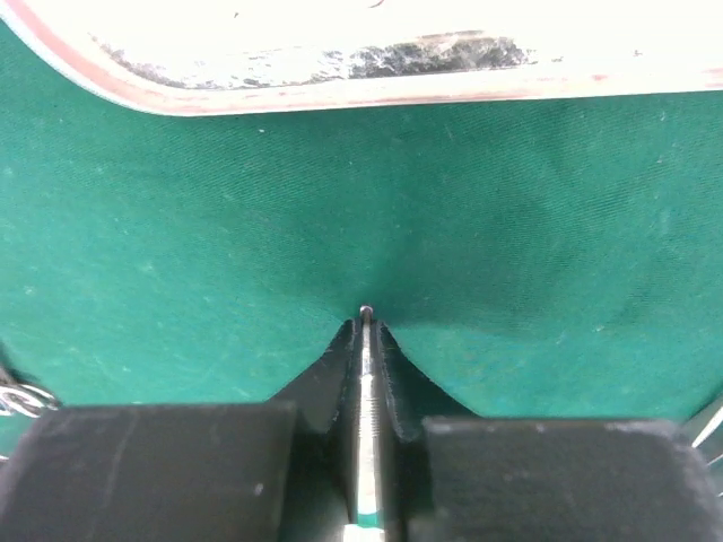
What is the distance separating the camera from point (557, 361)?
15.0 cm

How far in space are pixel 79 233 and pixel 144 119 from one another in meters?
0.059

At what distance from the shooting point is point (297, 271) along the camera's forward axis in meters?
0.143

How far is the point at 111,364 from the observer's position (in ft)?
0.680

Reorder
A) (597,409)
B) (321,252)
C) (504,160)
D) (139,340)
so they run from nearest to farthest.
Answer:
(504,160) < (321,252) < (597,409) < (139,340)

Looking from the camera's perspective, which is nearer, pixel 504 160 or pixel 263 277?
pixel 504 160

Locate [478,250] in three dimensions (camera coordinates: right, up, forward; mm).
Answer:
(30, 8, 124)

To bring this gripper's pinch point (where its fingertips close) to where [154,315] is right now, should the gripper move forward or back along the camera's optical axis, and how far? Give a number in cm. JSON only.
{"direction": "forward", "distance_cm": 2.5}

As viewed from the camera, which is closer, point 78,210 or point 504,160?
point 504,160

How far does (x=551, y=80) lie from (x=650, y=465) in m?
0.081

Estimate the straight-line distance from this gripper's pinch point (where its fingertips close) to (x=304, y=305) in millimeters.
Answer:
24

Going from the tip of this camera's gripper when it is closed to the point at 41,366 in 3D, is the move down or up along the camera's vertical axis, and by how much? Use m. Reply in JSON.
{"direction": "down", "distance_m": 0.027}

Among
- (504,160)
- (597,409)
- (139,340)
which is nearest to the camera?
(504,160)

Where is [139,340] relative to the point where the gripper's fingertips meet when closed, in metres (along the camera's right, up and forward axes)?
(-0.098, -0.009, 0.040)

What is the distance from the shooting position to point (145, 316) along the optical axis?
177mm

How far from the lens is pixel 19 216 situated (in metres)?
0.148

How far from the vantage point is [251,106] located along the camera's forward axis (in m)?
0.102

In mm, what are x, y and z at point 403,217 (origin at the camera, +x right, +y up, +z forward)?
(9, 17, 121)

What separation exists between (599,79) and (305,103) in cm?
6.2

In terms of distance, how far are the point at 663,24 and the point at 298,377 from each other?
0.320 feet

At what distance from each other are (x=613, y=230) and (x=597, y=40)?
48 mm

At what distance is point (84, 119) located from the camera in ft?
0.381

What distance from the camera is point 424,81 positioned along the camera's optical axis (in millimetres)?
94

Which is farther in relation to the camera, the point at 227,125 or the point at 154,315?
the point at 154,315

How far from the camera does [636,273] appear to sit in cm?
12.0

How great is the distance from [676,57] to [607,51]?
0.012 metres

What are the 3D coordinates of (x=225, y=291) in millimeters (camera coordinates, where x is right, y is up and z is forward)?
(-51, -5, 157)
